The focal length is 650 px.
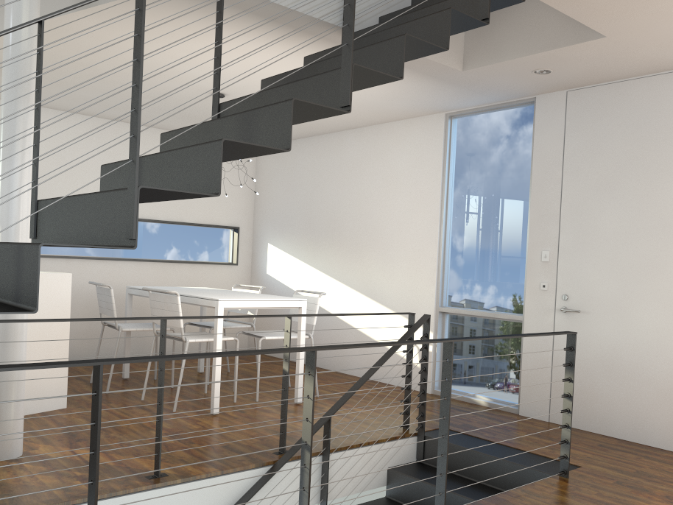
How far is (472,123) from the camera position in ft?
16.4

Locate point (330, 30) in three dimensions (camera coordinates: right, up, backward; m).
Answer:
(-0.03, 1.16, -3.46)

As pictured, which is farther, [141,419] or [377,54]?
[141,419]

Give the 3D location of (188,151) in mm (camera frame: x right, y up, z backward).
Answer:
(-461, 316, -2052)

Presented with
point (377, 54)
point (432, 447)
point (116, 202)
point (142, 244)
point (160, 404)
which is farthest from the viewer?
point (142, 244)

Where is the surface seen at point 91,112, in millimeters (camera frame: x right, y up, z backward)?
(-2132, 1220, -5734)

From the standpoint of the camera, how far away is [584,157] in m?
4.21

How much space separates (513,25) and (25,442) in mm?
3477

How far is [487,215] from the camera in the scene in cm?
484

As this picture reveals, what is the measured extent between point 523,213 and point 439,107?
41.4 inches

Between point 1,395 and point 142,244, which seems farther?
point 142,244

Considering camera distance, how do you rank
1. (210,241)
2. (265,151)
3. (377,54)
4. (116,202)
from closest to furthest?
(116,202)
(265,151)
(377,54)
(210,241)

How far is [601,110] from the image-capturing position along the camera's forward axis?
414 centimetres

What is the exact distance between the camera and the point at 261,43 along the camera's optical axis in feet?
12.2

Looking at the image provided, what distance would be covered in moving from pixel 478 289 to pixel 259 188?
9.85 feet

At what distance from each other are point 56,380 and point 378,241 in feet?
9.10

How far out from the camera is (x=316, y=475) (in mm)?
3353

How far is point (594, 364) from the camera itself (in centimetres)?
407

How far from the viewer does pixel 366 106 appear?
16.6ft

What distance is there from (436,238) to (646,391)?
1.90m

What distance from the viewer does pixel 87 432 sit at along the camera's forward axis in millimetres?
3518

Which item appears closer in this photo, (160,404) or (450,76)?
(160,404)

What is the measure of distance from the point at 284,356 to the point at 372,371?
0.52 metres
